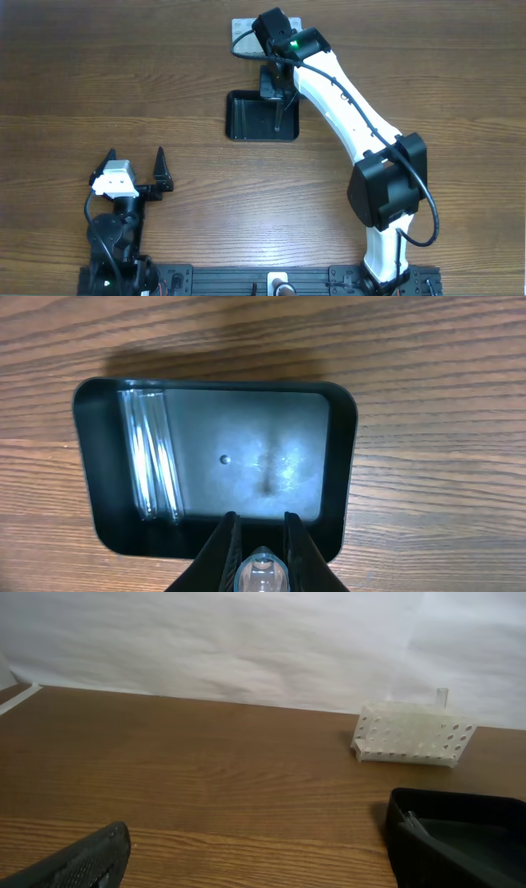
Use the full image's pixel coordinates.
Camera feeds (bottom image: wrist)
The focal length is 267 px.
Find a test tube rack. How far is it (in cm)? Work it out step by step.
Pixel: (414, 738)
Opposite edges: (357, 721), (475, 729)
Size in the image = sqrt((475 - 357)^2 + (729 - 721)^2) = 118 px
Actual size ≈ 19.1 cm
Depth = focal length * actual size / size in the image = 267 * 19.1 / 118 = 43.2 cm
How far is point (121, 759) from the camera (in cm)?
41.3
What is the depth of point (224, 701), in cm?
63.8
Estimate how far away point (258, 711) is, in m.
0.61
